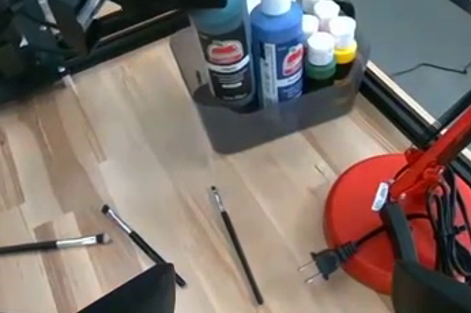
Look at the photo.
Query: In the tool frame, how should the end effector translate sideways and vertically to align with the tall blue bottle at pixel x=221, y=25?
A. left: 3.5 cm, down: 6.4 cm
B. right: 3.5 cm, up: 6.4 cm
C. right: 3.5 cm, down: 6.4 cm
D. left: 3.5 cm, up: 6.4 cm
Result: D
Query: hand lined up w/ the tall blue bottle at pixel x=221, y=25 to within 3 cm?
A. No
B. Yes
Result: A
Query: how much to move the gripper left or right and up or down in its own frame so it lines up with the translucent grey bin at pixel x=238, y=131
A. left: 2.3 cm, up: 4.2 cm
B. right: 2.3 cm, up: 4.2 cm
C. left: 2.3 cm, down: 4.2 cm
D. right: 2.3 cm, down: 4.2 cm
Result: C
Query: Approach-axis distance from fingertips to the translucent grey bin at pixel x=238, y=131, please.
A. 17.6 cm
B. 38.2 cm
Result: B
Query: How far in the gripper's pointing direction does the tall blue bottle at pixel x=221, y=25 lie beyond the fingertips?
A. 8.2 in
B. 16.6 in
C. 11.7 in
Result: C
